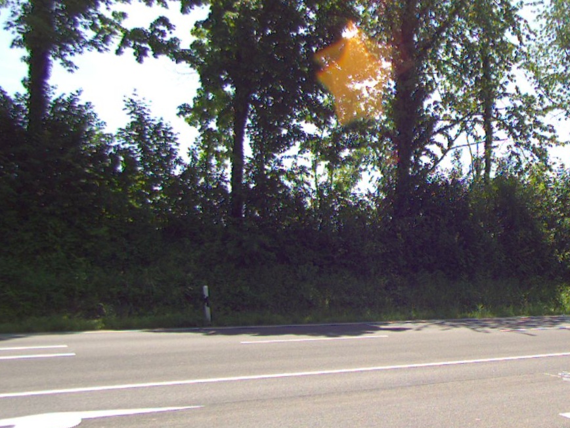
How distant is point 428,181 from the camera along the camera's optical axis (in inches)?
960

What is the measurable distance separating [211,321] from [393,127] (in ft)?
45.0

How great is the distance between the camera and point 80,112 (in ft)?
65.4

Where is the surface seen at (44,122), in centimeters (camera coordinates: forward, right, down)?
(2013, -667, -244)

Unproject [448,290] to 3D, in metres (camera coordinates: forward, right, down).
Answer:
(22.21, 5.79, 2.57)

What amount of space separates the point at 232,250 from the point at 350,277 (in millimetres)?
4036

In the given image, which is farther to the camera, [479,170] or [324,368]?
[479,170]

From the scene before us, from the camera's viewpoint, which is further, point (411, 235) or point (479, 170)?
point (479, 170)

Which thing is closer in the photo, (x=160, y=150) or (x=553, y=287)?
(x=160, y=150)

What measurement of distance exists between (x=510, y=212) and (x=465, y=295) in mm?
5280

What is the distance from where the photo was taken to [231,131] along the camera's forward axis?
74.2ft

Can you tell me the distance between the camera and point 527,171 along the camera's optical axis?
28.5 metres

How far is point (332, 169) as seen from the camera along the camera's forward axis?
2596cm

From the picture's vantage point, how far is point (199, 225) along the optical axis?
20795 mm

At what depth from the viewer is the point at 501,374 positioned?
7.82 meters

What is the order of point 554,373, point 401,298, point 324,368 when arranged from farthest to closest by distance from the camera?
point 401,298
point 324,368
point 554,373

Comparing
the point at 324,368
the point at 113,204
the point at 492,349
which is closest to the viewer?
the point at 324,368

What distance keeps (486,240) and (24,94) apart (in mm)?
16071

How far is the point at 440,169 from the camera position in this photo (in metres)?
24.7

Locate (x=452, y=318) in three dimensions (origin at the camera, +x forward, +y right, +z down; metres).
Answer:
(16.05, 4.27, 2.56)

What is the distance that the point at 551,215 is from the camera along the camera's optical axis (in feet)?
90.9

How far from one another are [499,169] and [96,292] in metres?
17.1

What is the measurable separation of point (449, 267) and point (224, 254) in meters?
8.72
